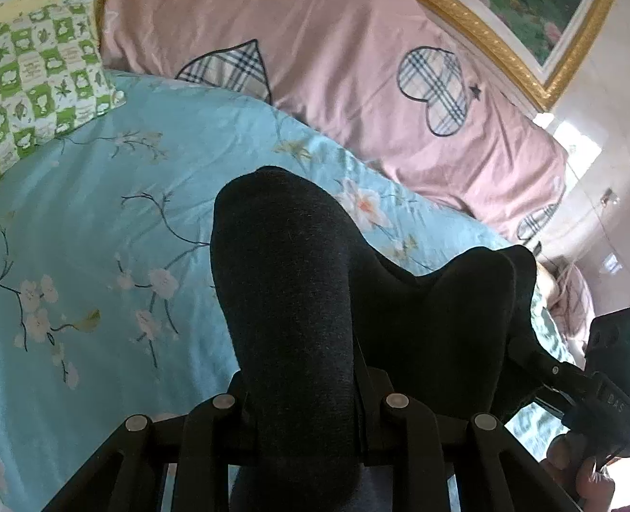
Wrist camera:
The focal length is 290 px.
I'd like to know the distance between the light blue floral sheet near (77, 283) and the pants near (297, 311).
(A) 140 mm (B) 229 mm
B
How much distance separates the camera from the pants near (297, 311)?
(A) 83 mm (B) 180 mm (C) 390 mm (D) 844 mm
A
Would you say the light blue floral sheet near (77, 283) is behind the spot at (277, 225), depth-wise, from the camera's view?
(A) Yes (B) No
A
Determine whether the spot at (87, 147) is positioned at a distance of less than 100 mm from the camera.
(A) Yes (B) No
B
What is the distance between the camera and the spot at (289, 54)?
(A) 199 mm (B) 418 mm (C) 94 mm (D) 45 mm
B
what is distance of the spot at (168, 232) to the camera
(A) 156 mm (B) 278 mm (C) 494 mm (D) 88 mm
B
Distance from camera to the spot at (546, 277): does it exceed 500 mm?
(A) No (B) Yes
B
